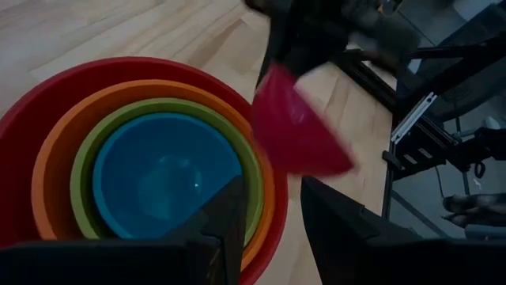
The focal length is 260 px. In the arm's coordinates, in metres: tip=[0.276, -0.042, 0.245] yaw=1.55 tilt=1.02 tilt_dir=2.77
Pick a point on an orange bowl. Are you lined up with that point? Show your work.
Orange bowl: pixel (57, 225)
Spot straight below the gripper: (157, 265)
Offset right in the picture: about -0.098 m
Offset up in the picture: about 0.012 m
Picture right, in the arm's axes = (cos(yaw), sin(yaw)) = (cos(1.55), sin(1.55)) = (0.021, 1.000)
Picture up, in the arm's axes = (-sin(yaw), cos(yaw)) = (-1.000, 0.021)
Move = offset right * picture right + offset up * picture up = -0.098 * (0.021, 1.000) + 0.012 * (-1.000, 0.021) = (-0.014, -0.098) m
New position = tip + move = (0.276, -0.042) + (-0.014, -0.098) = (0.262, -0.140) m
Length of the move = sqrt((-0.014)^2 + (-0.098)^2) = 0.099 m
Lined up (within 0.02 m)? 0.099 >= 0.02, so no
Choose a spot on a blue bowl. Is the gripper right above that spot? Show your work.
Blue bowl: pixel (168, 161)
Spot straight below the gripper: (157, 265)
Offset right in the picture: about -0.018 m (measured in the arm's xy plane; from this camera angle, the point appears right of the landing spot)
Offset up in the picture: about 0.115 m
Picture right, in the arm's axes = (cos(yaw), sin(yaw)) = (cos(1.55), sin(1.55)) = (0.021, 1.000)
Picture up, in the arm's axes = (-sin(yaw), cos(yaw)) = (-1.000, 0.021)
Move = offset right * picture right + offset up * picture up = -0.018 * (0.021, 1.000) + 0.115 * (-1.000, 0.021) = (-0.115, -0.016) m
New position = tip + move = (0.276, -0.042) + (-0.115, -0.016) = (0.161, -0.058) m
Length of the move = sqrt((-0.115)^2 + (-0.016)^2) = 0.116 m
Lined up (within 0.02 m)? 0.116 >= 0.02, so no
